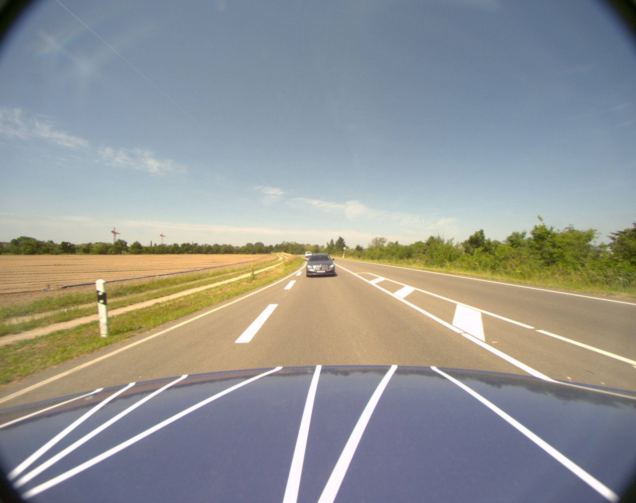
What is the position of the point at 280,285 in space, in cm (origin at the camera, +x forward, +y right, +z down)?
(1189, -206, 165)

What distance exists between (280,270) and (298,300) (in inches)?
569

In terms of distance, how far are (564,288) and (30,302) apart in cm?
2103

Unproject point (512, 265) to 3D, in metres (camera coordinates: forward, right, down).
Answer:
(14.44, 12.52, 0.75)

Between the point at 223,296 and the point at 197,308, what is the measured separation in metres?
1.69

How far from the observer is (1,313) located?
6698mm

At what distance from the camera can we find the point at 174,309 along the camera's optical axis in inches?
275

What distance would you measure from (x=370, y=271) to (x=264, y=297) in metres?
11.1

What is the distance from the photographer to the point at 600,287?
901 cm

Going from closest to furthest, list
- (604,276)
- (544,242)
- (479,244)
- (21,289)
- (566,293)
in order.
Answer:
(566,293) < (604,276) < (21,289) < (544,242) < (479,244)

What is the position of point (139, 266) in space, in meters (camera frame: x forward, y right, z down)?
(27.75, -22.33, 1.60)

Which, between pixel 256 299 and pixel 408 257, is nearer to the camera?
pixel 256 299

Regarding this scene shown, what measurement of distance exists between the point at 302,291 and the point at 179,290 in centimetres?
627

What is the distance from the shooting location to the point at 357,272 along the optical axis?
1766cm

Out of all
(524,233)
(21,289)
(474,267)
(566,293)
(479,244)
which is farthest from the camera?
(479,244)

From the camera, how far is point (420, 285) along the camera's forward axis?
1048cm

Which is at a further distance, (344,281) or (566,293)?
(344,281)

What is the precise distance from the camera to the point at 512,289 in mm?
8815

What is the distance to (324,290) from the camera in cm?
976

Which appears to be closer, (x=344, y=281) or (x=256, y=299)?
(x=256, y=299)

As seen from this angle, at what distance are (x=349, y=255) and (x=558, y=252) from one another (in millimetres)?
39295

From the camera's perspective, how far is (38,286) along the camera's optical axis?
43.4ft

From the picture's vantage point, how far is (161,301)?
9.30m
